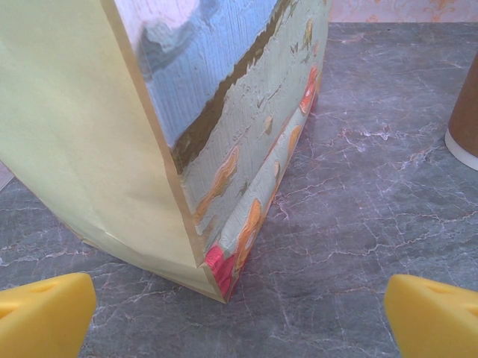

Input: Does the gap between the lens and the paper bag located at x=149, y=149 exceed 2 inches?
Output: yes
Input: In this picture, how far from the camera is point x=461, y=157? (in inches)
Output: around 8.1 inches
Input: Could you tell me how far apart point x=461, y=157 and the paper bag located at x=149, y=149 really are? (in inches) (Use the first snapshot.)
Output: around 8.8 inches
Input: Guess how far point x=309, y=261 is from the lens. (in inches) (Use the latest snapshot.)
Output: around 6.9 inches
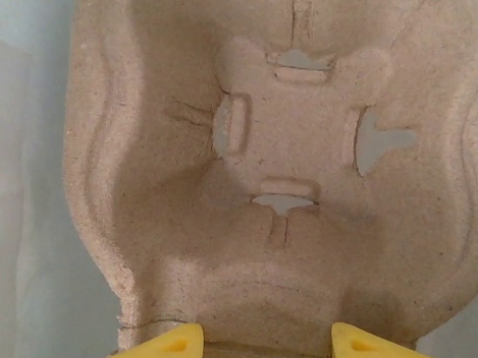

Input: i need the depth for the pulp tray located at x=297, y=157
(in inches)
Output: around 4.9 inches
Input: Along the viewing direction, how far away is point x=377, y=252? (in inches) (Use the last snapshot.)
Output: around 4.0 inches
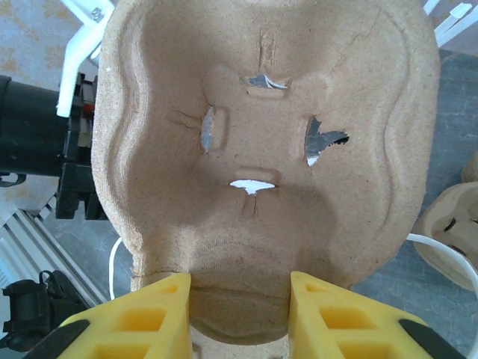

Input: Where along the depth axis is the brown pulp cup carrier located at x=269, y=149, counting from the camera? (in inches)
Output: around 5.1 inches
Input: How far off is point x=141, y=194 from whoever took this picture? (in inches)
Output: around 3.9 inches
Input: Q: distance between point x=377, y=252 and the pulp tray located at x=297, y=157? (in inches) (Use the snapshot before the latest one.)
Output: around 1.5 inches
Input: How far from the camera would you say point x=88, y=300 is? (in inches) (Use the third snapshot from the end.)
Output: around 3.6 inches
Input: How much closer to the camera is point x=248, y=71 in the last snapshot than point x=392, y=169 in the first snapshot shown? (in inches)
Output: 3.5 inches
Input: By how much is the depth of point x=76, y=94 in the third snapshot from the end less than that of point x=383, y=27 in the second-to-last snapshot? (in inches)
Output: 1.3 inches
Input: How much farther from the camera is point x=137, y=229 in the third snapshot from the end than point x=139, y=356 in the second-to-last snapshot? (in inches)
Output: 1.8 inches
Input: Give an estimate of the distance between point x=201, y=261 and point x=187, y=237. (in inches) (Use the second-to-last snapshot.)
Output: around 0.5 inches
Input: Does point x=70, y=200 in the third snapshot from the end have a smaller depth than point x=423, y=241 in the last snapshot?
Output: yes
